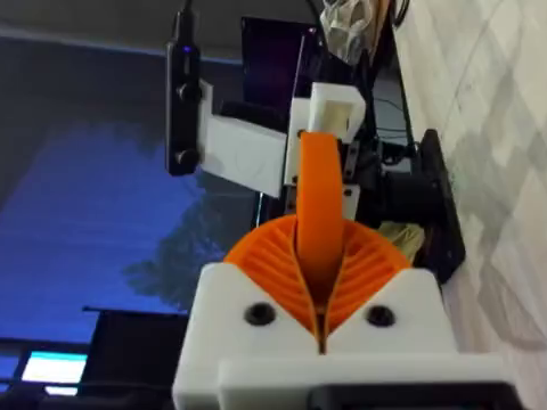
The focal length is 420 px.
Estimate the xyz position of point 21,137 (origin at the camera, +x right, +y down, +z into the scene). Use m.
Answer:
(-1.665, -0.452, 2.916)

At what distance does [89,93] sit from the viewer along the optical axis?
3.084m

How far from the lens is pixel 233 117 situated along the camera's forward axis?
421mm

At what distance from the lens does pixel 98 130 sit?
2.980 m

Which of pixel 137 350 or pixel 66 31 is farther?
pixel 66 31

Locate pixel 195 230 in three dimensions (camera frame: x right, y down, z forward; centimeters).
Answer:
(-49.6, 16.4, 273.5)

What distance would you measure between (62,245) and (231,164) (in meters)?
2.585

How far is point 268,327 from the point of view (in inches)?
5.30

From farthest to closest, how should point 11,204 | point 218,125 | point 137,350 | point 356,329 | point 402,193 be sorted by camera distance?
point 11,204 → point 137,350 → point 402,193 → point 218,125 → point 356,329

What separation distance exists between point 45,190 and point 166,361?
4.980 feet

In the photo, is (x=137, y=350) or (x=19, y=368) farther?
(x=19, y=368)

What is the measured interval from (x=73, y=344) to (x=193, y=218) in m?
0.967

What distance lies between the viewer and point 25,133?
115.32 inches

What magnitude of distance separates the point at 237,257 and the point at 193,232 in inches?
102.96

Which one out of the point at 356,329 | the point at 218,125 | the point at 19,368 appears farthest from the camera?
the point at 19,368

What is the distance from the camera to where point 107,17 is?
9.515ft

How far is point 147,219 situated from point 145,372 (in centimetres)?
109.8

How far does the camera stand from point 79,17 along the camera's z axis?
295.5 centimetres

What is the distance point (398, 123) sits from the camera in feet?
8.332

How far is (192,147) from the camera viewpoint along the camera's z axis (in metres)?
0.406

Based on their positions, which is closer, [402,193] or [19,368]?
[402,193]

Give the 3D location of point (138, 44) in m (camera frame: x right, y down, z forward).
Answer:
(-0.958, -1.147, 3.058)

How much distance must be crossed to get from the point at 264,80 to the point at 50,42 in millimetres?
1996
